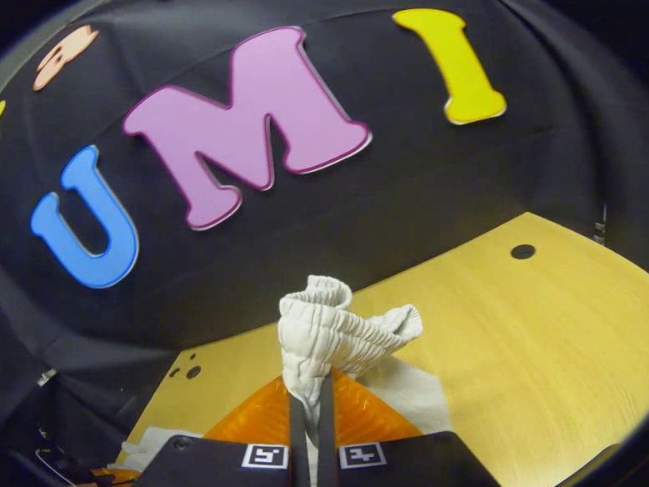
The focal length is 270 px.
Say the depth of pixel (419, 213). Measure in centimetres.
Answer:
43.7 centimetres
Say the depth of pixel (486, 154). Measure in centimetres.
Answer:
38.7 centimetres
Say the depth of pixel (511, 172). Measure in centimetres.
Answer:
41.2 centimetres
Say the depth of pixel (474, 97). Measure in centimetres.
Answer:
32.2 centimetres
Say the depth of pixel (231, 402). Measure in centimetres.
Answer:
34.5 centimetres
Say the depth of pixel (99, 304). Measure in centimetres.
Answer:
43.7 centimetres
